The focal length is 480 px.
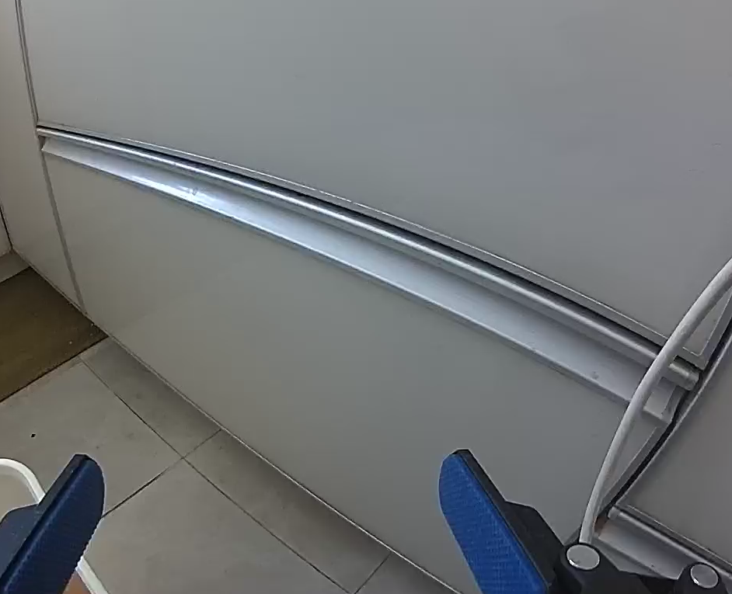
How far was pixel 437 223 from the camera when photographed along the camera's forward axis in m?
0.25

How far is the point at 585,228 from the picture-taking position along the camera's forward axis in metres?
0.21

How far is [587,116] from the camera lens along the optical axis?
0.603 ft

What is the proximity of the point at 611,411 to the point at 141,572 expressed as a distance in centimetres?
50.9

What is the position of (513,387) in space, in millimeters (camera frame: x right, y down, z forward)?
(87, 50, 266)

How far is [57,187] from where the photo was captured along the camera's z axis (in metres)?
0.53

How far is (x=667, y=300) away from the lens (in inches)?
7.60

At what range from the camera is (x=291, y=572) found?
1.563 ft

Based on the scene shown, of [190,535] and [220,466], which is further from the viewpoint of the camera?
[220,466]

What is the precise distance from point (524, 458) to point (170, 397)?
561 millimetres

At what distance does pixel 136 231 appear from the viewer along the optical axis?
45.0 centimetres

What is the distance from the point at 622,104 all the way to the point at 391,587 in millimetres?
511

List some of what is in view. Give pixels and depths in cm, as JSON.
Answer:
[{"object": "tiled floor", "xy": [281, 557], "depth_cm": 49.0}]

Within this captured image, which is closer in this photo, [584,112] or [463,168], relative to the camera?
[584,112]

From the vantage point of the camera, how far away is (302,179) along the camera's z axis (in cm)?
29.3

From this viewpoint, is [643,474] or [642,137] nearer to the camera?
[642,137]

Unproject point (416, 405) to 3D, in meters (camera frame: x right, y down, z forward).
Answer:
(0.036, 0.073, 0.320)

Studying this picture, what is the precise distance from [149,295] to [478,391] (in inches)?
14.91
